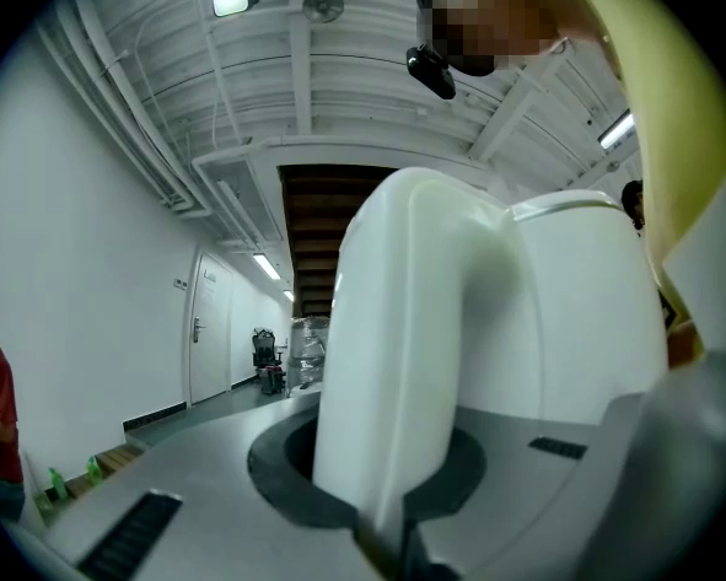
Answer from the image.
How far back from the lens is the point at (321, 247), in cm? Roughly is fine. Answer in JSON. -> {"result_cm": 229}
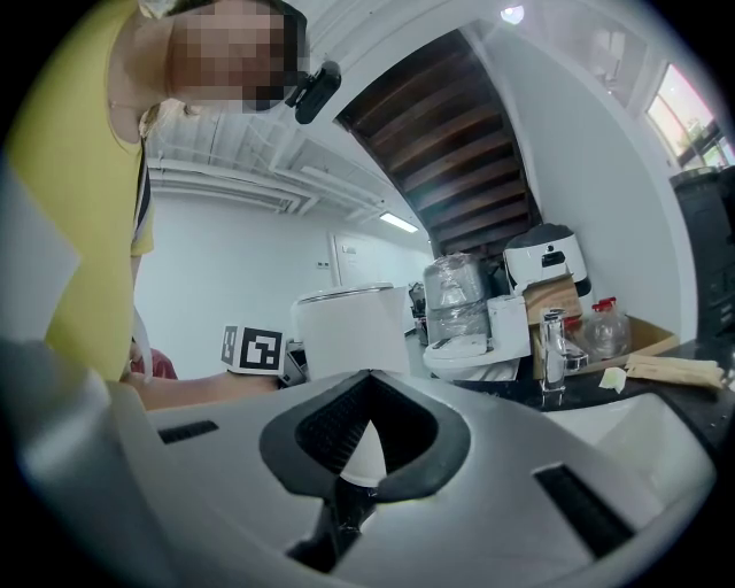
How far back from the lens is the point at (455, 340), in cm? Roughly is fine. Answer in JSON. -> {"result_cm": 112}
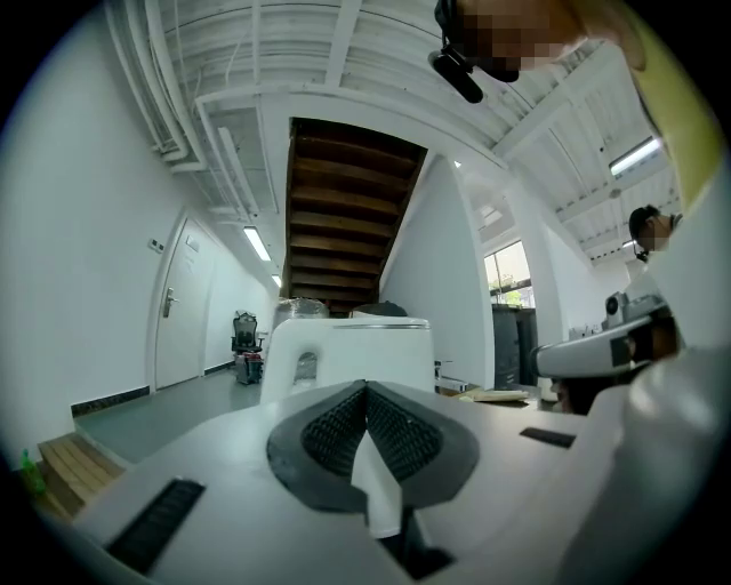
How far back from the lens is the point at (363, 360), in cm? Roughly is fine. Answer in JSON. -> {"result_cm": 17}
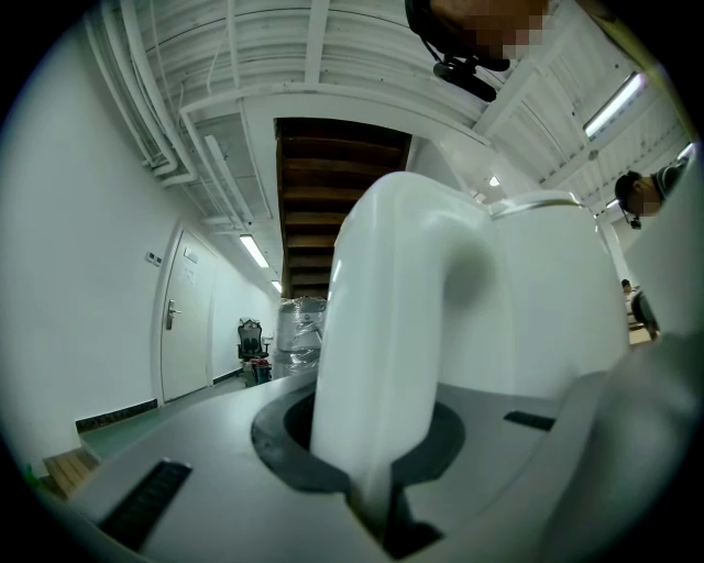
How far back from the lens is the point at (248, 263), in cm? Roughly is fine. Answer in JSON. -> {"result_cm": 375}
